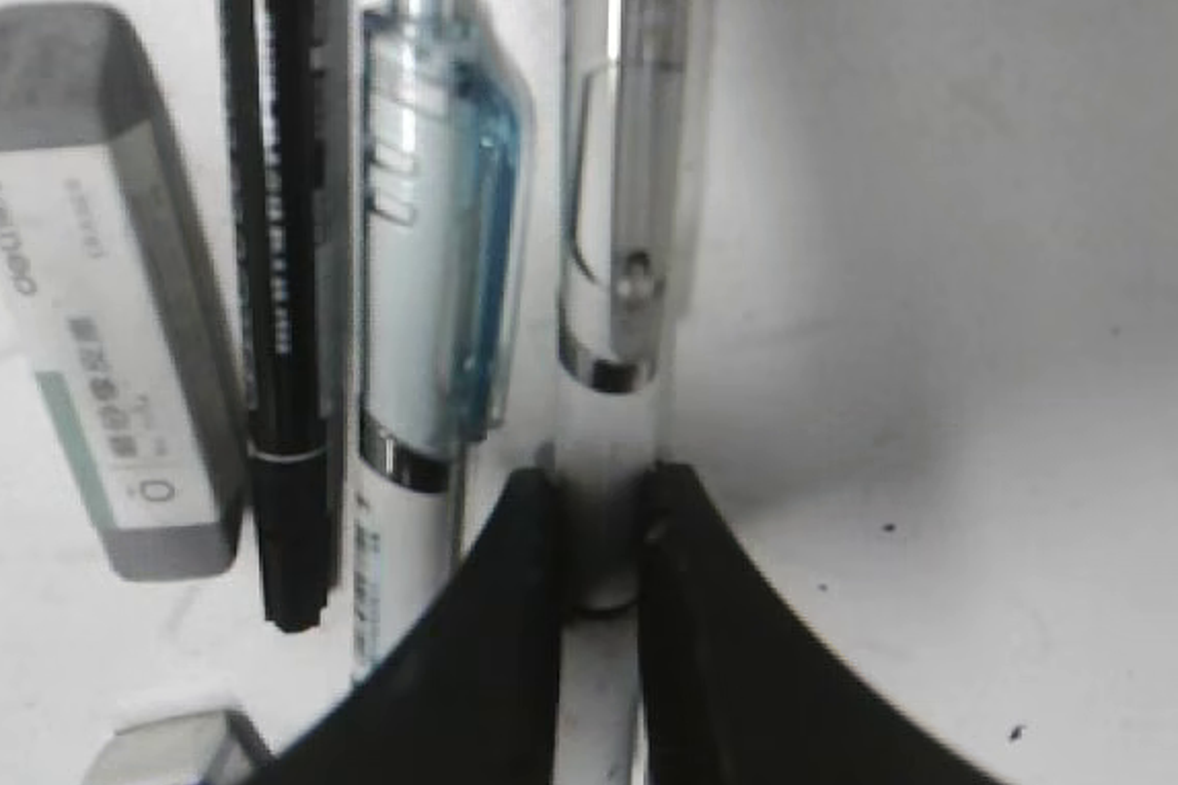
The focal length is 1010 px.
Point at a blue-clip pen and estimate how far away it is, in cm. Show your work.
Pixel: (420, 292)
Edge pixels: (358, 279), (517, 283)
Size in pixels = √((517 - 358)² + (283 - 279)²) = 159 px
Real size ≈ 1.6 cm
Distance = focal length · real size / size in pixels = 1010 · 1.6 / 159 = 10.2 cm
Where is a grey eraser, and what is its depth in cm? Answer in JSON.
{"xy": [99, 284], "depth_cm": 10.0}
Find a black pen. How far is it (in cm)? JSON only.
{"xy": [292, 249], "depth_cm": 10.2}
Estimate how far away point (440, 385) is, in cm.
10.8
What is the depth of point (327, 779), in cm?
6.3
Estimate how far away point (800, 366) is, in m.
0.113
